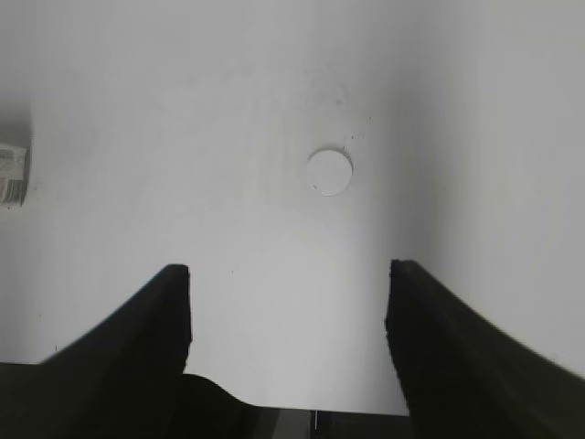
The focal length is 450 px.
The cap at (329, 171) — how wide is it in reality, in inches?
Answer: 1.5 in.
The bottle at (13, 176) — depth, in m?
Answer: 0.388 m.
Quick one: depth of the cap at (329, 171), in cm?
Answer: 37.5 cm.
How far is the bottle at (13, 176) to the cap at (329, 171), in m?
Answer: 0.271 m.
